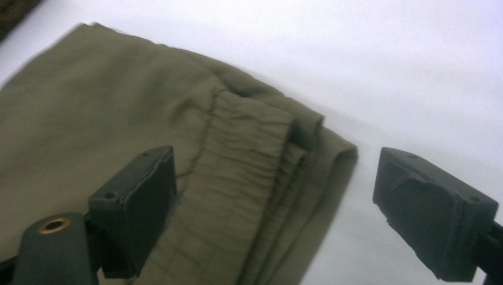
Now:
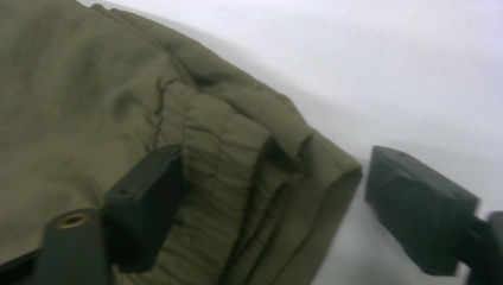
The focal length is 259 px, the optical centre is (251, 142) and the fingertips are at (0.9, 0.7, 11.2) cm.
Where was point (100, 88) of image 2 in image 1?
[163, 100]
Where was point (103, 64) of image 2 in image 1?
[169, 82]
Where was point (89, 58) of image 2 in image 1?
[159, 79]
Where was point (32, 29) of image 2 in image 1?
[115, 61]
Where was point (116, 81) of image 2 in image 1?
[178, 93]
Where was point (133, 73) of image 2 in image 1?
[192, 87]
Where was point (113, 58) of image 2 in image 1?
[177, 78]
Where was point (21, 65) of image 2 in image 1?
[103, 87]
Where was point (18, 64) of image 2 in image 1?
[101, 86]
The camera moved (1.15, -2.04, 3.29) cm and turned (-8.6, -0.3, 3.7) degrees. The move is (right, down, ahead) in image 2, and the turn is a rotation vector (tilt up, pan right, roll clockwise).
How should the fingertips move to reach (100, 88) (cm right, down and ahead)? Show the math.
In image 1: (163, 100)
Lens distortion: small
With the camera's turn undone = (163, 100) rotated by (8.6, 0.3, -3.7) degrees = (158, 65)
Disparity in x = 158 − 100 = 58 px
Pixels from centre = 158 − 251 = -93 px
Depth = (focal length × move right − pixels from centre × move ahead) / disparity = (259 × 1.15 − (-93) × 3.29) / 58 = (297.85 − (-305.97)) / 58 = 603.82 / 58 = 10.4 cm
Right of the camera = (x − centre x) × depth / focal length = (100 − 251) × 10.4 / 259 = -6.1 cm
Down from the camera = (y − centre y) × depth / focal length = (88 − 142) × 10.4 / 259 = -2.2 cm
From the fingertips = (right, down, depth) − fingertips = (-6.1, -2.2, 10.4) − (0.9, 0.7, 11.2) = (-7.0, -2.9, -0.8) cm
If I closed now, would that point be between the fingertips? no
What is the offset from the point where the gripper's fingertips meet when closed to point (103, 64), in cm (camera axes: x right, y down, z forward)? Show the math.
In image 1: (169, 82)
Lens distortion: small
With the camera's turn undone = (169, 82) rotated by (8.6, 0.3, -3.7) degrees = (162, 45)
Disparity in x = 162 − 103 = 59 px
Pixels from centre = 162 − 251 = -89 px
Depth = (focal length × move right − pixels from centre × move ahead) / disparity = (259 × 1.15 − (-89) × 3.29) / 59 = (297.85 − (-292.81)) / 59 = 590.66 / 59 = 10.0 cm
Right of the camera = (x − centre x) × depth / focal length = (103 − 251) × 10.0 / 259 = -5.7 cm
Down from the camera = (y − centre y) × depth / focal length = (64 − 142) × 10.0 / 259 = -3.0 cm
From the fingertips = (right, down, depth) − fingertips = (-5.7, -3.0, 10.0) − (0.9, 0.7, 11.2) = (-6.6, -3.7, -1.2) cm
If I closed now, would that point be between the fingertips? no
